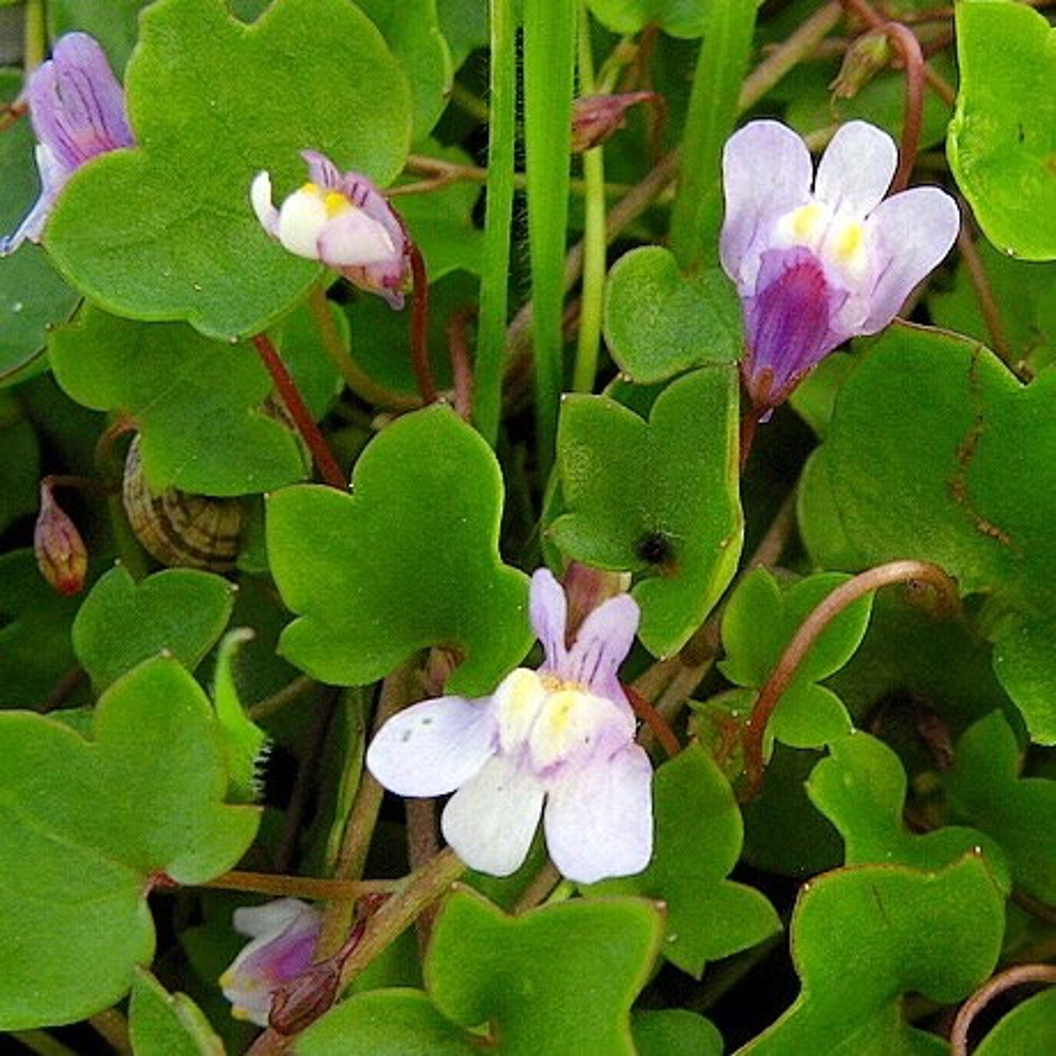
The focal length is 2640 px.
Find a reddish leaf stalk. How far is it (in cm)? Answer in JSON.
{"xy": [816, 630], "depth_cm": 11.2}
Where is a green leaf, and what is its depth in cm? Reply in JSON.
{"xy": [400, 561], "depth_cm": 11.5}
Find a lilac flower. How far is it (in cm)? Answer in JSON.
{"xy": [536, 754], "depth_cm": 10.6}
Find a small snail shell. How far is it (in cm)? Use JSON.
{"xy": [182, 522], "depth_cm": 12.9}
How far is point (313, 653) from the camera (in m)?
0.12
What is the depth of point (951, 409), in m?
0.12
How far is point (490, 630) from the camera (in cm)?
11.4
